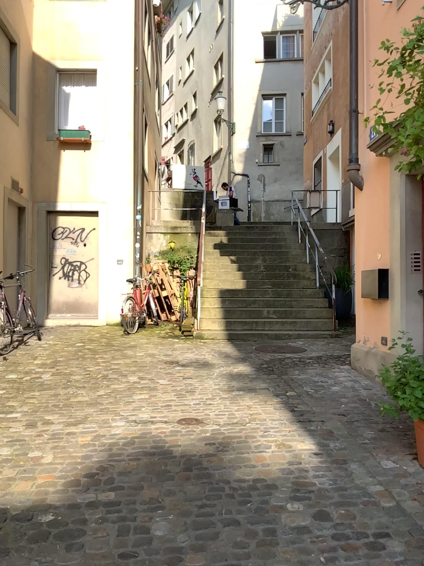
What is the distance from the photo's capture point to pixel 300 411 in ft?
12.3

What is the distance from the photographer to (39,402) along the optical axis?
4.08 metres

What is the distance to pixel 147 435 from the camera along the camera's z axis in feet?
10.9

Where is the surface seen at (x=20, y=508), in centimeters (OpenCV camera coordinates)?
(-99, 116, 241)

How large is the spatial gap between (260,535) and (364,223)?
3.51 m

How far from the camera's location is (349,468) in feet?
9.06

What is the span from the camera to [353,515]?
89.9 inches

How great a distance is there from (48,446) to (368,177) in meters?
3.73

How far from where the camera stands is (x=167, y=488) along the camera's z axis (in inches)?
101

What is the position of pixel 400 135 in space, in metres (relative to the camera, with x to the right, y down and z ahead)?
(1.12, -0.88, 2.82)

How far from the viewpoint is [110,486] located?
2.60 meters

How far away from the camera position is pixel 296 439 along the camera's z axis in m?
3.19

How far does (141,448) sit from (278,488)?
3.28 feet

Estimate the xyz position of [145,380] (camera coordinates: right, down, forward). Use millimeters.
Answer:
(-677, 996, 4746)

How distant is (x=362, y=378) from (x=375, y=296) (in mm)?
819

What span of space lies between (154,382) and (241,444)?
1.70 meters

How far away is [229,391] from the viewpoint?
171 inches
